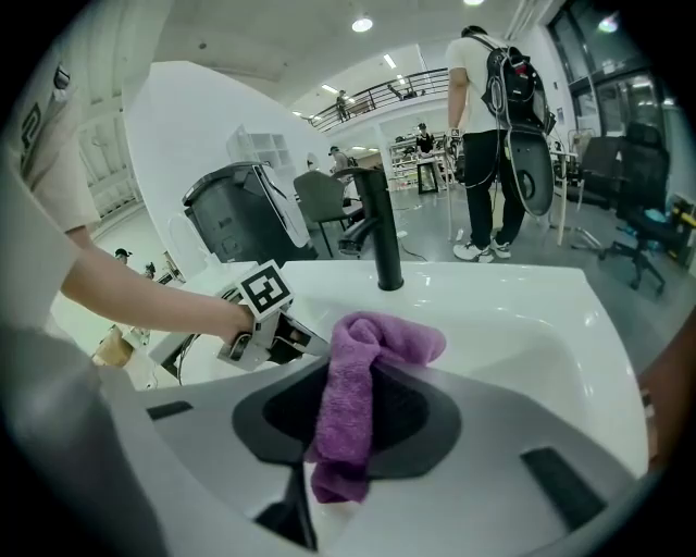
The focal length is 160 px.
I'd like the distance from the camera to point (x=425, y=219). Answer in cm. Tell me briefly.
Roughly 179.4 cm.

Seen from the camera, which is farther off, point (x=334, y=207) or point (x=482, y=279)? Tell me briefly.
The more distant is point (x=334, y=207).

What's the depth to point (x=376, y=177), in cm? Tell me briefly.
I'd estimate 21.9 cm.

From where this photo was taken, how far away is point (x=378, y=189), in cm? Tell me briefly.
It's roughly 22.5 cm from the lens.

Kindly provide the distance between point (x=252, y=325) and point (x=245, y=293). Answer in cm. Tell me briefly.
The distance is about 5.2 cm.

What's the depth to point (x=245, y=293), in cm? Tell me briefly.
I'd say 19.7 cm.

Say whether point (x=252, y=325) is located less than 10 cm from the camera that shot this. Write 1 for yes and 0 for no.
0

